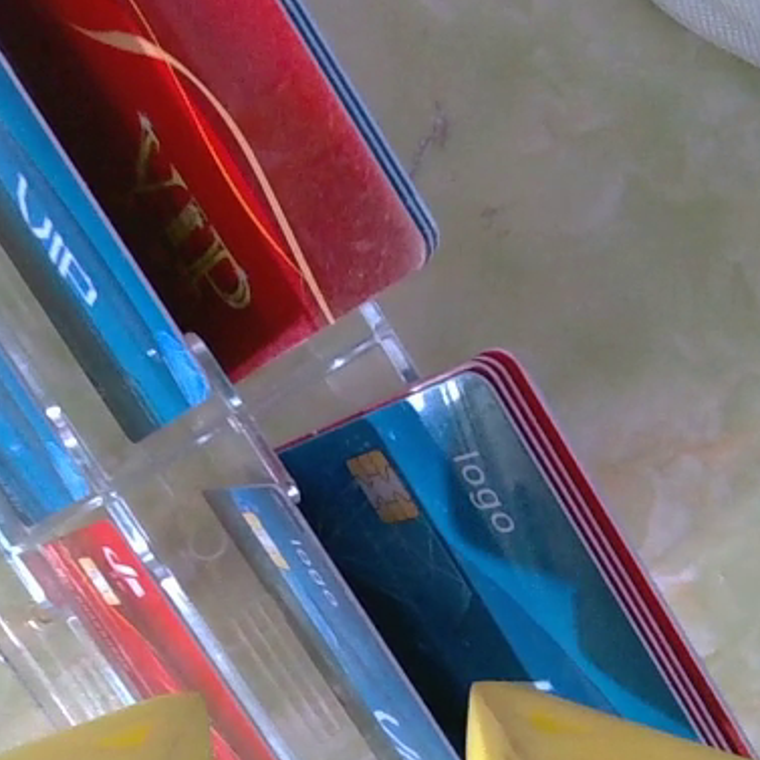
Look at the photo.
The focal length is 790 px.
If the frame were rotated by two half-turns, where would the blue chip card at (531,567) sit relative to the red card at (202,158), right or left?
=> right
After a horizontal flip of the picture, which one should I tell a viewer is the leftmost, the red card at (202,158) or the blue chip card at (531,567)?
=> the blue chip card
